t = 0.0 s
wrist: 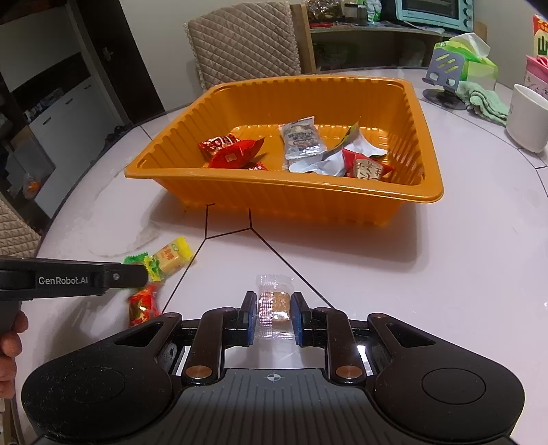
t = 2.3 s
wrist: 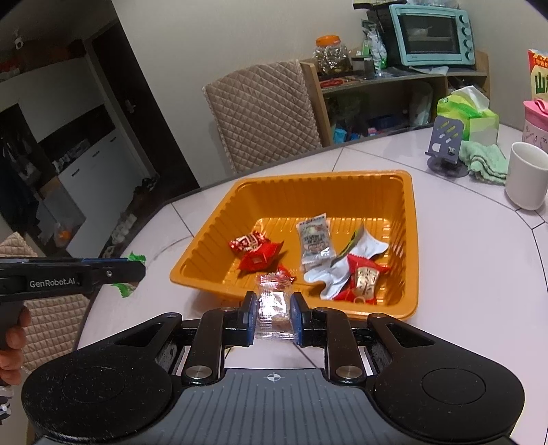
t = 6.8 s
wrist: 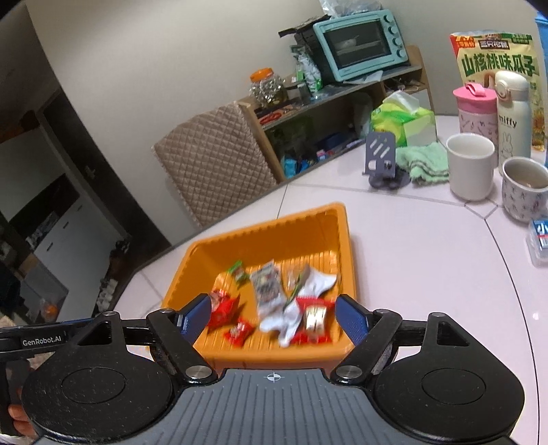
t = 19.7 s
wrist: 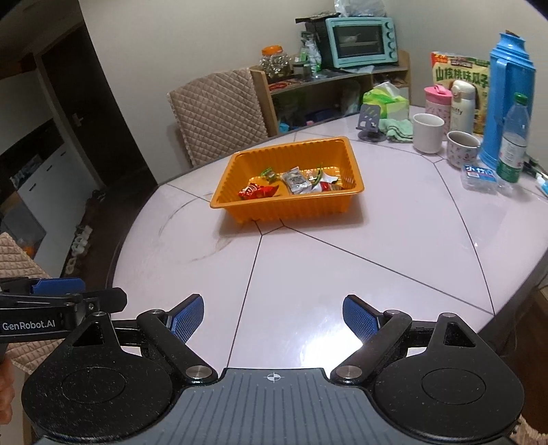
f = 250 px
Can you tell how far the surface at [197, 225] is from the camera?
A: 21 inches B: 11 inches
A
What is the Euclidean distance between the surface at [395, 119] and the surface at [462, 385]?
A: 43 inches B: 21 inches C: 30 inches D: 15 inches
C
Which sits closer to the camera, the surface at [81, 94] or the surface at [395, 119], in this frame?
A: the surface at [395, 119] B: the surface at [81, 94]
A
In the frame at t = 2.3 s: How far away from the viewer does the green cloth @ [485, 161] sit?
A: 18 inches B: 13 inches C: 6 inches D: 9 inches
B
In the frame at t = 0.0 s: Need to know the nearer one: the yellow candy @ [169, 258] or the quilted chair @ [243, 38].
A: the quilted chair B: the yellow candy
B
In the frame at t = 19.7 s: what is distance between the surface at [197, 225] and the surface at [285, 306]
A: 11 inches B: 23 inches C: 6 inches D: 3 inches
A
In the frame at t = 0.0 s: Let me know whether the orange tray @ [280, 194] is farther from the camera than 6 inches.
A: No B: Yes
B
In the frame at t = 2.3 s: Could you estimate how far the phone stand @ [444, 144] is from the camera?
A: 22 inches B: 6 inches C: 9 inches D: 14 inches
D
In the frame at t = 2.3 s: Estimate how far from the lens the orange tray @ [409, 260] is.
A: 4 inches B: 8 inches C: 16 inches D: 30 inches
B
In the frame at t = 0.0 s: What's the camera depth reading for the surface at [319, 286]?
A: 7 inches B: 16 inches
A
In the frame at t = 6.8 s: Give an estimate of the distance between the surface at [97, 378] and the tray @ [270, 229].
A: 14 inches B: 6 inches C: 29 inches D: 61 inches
A
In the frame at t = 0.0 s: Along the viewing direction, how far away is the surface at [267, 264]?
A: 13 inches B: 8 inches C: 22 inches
B
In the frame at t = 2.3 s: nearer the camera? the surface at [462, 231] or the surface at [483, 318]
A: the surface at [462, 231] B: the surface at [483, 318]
B
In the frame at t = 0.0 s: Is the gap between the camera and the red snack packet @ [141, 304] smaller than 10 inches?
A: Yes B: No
A
